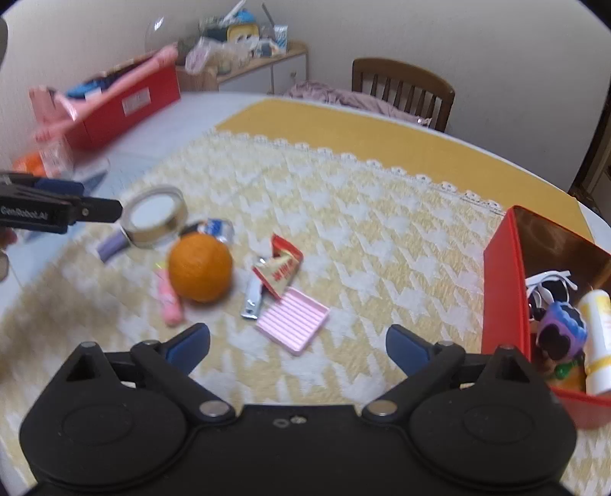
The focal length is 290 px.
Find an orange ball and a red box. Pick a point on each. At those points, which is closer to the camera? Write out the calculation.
Orange ball: at (200, 264), depth ≈ 19.4 cm
Red box: at (527, 243), depth ≈ 23.1 cm
Comparison: 19.4 < 23.1
Closer to the camera: orange ball
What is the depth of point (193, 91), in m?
0.636
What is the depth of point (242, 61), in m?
0.693
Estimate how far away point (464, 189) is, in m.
0.326
